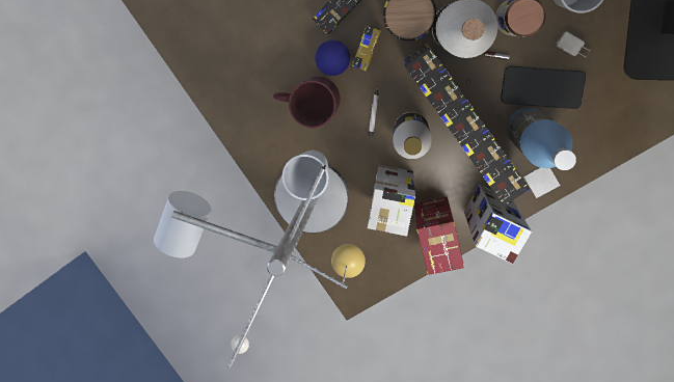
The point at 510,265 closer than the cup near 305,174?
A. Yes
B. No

B

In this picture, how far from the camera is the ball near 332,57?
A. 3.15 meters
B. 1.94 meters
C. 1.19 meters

C

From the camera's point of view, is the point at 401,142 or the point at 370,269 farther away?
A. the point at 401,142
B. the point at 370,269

B

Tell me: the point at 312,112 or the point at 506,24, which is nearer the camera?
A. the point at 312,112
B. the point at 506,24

B

